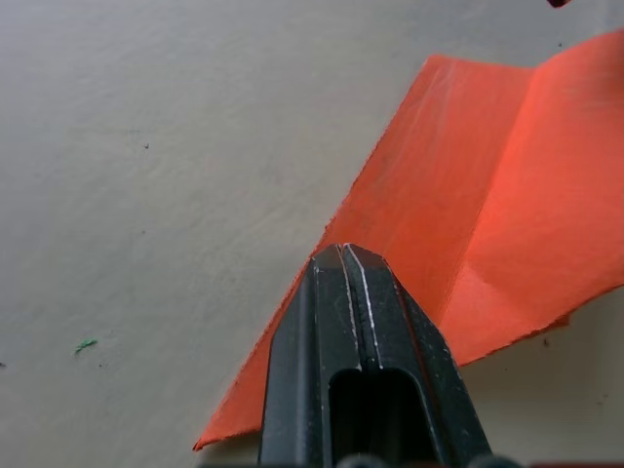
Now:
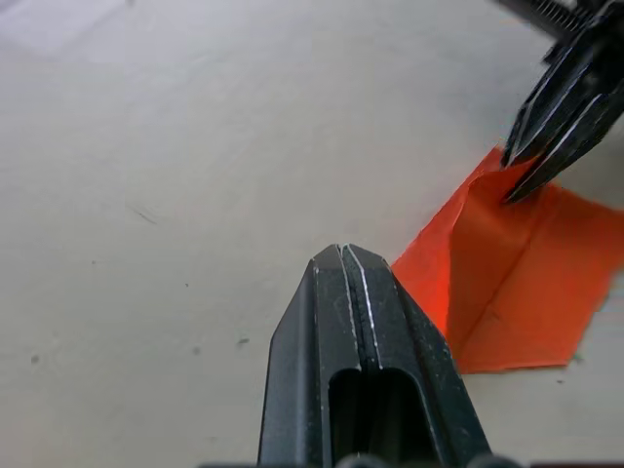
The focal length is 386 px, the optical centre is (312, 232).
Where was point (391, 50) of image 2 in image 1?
out of view
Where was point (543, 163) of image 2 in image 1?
moved
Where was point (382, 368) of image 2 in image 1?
on the gripper
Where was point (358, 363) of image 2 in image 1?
on the gripper
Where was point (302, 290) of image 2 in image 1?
on the gripper
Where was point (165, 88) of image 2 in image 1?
out of view
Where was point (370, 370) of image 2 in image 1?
on the gripper
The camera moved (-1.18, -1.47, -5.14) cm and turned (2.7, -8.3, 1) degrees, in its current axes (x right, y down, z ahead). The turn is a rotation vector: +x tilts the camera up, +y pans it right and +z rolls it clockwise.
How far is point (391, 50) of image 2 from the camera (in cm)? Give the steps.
Match in image 1: out of view, so can't triangulate
Depth by eye ~ 20.8 cm
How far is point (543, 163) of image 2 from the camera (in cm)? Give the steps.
Match in image 1: it moved, so can't triangulate
Depth by eye ~ 15.9 cm
